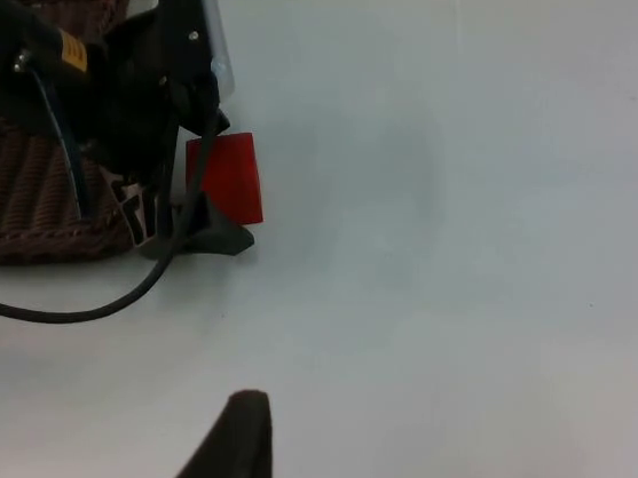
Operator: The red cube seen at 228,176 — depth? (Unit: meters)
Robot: 0.483 meters
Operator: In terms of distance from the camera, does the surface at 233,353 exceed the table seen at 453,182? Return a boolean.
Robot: false
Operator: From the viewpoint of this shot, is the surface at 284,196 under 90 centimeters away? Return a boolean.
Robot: true
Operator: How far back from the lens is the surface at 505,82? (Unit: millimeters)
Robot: 610 millimeters
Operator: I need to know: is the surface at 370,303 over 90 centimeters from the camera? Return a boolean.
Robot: false
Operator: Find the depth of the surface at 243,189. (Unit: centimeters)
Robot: 48.7 centimeters
